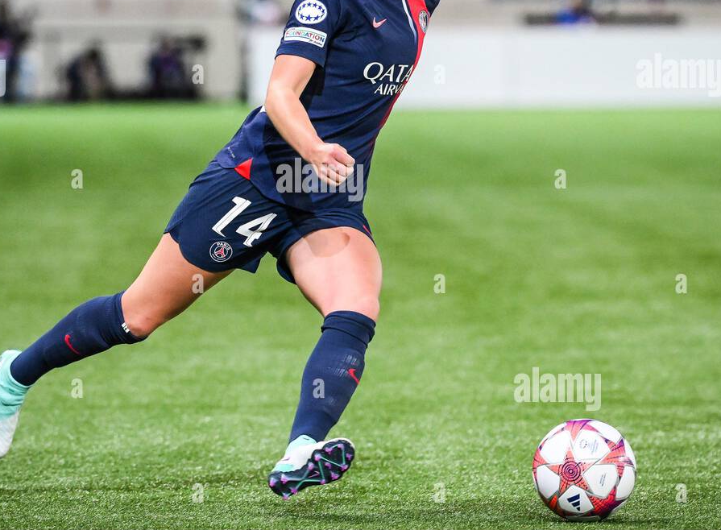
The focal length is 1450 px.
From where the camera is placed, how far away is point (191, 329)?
339 inches

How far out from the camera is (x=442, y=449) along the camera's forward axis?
5.79 meters

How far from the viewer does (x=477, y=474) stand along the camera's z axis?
537cm

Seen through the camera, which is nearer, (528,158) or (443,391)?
(443,391)

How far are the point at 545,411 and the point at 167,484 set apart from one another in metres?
2.04

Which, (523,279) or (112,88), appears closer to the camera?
(523,279)

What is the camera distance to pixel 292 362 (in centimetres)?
766

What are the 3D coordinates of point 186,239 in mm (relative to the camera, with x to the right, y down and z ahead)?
(-580, -84, 4829)

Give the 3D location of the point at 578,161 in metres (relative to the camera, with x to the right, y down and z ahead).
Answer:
(2.38, -1.13, 15.91)

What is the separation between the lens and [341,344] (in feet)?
15.1

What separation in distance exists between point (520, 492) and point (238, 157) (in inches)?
60.1

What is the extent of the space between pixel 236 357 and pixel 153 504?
9.67ft

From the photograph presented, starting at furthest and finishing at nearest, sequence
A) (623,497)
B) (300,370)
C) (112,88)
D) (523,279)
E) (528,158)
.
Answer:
(112,88), (528,158), (523,279), (300,370), (623,497)

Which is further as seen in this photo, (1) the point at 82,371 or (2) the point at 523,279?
(2) the point at 523,279

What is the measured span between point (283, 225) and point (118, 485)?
1150 mm

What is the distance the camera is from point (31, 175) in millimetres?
14780

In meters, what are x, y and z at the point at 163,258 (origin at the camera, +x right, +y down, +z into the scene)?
(-0.66, -0.02, 4.90)

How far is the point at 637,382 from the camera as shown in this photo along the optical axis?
7.13m

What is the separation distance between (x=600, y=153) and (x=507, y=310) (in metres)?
7.83

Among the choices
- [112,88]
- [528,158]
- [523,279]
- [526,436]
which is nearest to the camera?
[526,436]

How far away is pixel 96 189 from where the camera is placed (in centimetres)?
1394

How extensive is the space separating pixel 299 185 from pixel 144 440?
165 centimetres

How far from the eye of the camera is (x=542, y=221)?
1235 centimetres
